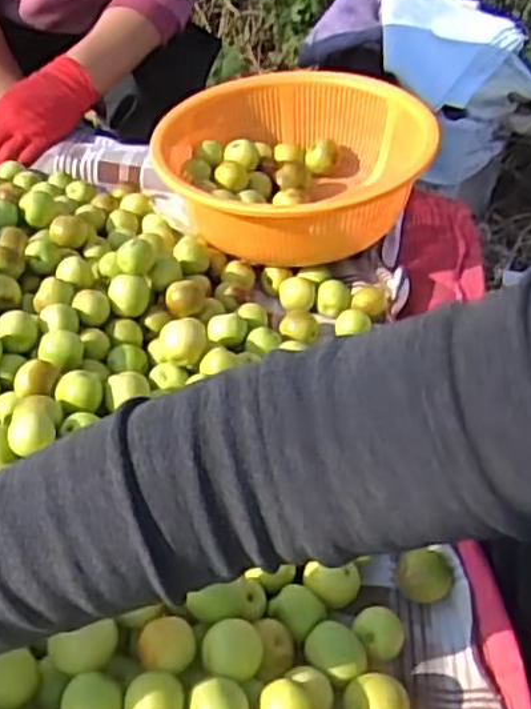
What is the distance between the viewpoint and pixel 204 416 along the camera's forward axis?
29.1 centimetres

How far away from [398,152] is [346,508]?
57.0 centimetres

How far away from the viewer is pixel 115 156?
2.823 feet

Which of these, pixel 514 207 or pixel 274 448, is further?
pixel 514 207

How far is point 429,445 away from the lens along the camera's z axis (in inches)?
10.03

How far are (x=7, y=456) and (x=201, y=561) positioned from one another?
0.810 ft

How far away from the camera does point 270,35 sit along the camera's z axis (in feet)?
6.494

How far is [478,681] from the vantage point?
0.454m

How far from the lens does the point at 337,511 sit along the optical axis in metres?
0.275

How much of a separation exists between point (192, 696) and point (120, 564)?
135 millimetres

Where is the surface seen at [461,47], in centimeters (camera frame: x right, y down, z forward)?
(36.7, -57.6, 147.3)

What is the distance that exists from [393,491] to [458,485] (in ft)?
0.070

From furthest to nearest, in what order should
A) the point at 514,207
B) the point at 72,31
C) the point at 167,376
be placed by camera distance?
the point at 514,207
the point at 72,31
the point at 167,376

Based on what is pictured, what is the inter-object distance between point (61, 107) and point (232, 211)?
33.0 centimetres

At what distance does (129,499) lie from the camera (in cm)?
28.4

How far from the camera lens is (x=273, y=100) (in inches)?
32.70

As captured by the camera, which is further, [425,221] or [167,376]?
[425,221]

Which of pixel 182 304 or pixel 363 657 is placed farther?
pixel 182 304

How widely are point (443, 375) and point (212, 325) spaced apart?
409 millimetres

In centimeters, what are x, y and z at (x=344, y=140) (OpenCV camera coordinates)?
(8.5, -23.2, 84.7)

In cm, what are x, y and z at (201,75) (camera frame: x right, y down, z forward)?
(-9.8, -42.7, 119.3)

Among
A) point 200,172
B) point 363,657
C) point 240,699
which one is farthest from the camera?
point 200,172

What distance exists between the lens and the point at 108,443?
0.966 feet
